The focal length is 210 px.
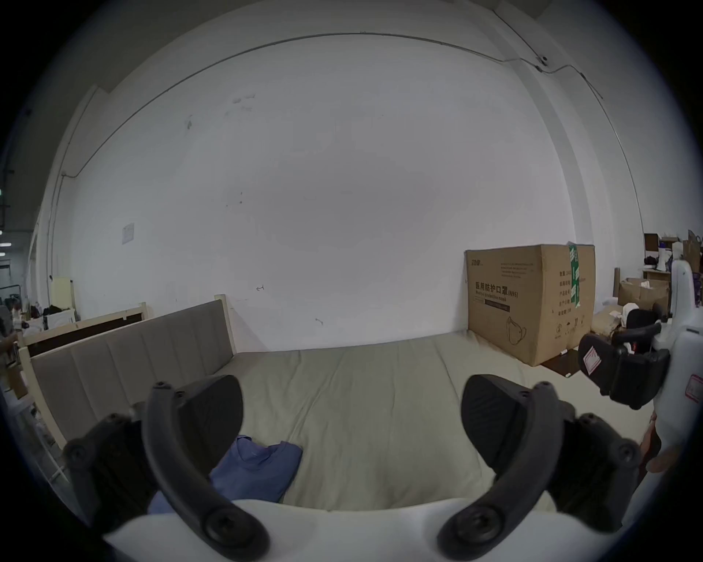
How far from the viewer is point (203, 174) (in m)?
1.089

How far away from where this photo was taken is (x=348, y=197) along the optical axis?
3.712 feet

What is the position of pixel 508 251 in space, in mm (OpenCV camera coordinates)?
(710, -138, 768)

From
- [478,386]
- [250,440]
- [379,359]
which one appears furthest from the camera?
[379,359]

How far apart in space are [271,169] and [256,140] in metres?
0.280

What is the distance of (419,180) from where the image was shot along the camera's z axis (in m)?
1.125

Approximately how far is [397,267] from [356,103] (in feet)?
3.783

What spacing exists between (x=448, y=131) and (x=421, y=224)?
2.435 feet

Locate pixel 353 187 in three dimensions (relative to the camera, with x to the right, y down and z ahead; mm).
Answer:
(10, -544, 1127)

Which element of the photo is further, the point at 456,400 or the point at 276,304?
the point at 276,304

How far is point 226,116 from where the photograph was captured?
1.058 meters

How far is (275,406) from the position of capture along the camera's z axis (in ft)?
2.041

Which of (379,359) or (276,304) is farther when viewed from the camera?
(276,304)

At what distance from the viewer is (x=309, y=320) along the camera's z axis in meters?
1.177

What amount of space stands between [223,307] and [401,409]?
43.48 inches

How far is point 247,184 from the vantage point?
3.635ft

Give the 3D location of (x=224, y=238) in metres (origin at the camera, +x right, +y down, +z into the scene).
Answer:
(-0.796, -0.270, 1.129)

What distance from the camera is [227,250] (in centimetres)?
113.5

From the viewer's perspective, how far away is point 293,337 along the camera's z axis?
1181 millimetres

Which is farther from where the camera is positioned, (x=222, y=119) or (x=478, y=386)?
(x=222, y=119)

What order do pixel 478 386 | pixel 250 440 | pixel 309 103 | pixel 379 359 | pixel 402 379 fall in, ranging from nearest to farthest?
pixel 478 386
pixel 250 440
pixel 402 379
pixel 379 359
pixel 309 103

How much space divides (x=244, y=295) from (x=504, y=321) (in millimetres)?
1436

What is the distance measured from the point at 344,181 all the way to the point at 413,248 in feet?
1.845
